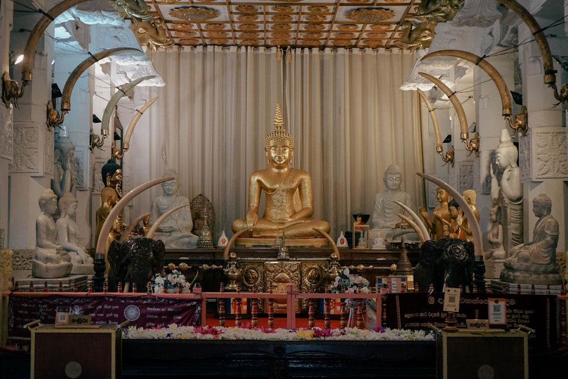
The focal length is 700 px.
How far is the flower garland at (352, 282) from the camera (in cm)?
607.4
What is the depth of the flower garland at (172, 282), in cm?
602.3
